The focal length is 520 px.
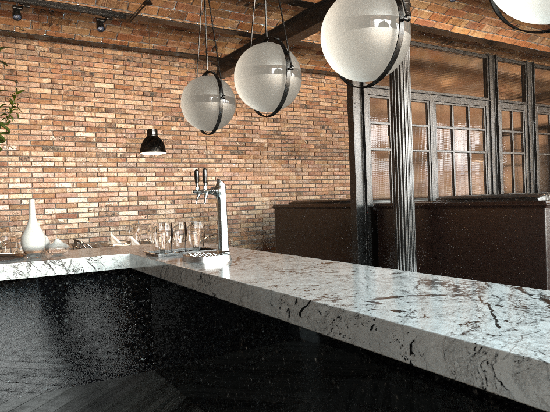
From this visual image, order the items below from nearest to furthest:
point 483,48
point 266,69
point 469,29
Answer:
point 266,69 < point 469,29 < point 483,48

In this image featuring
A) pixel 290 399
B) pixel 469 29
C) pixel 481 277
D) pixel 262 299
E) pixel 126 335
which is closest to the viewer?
pixel 262 299

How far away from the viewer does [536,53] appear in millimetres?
8414

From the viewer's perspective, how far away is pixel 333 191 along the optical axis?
9.71 meters

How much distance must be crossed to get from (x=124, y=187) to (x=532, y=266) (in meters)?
5.65

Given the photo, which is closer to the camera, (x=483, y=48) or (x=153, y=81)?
(x=153, y=81)

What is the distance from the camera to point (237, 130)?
8.68 metres

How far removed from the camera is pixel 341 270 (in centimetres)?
239

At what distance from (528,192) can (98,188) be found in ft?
20.3

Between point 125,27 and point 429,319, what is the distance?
22.2ft

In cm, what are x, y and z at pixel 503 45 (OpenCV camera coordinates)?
(352, -247, 789)

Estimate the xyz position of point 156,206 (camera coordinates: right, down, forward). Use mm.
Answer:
(-1814, 4, 7952)

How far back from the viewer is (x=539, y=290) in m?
1.74

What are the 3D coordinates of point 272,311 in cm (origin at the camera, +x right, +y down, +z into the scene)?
(-1, 39, 193)

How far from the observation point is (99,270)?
3.46m

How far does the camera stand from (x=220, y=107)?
305cm

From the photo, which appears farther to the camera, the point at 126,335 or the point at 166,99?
the point at 166,99

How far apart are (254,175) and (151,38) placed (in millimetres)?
2763

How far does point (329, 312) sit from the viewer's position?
1624 mm

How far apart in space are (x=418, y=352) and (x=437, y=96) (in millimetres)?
5586

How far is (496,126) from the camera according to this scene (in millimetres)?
6968

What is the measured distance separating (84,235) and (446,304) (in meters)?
6.67

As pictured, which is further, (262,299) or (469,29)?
(469,29)
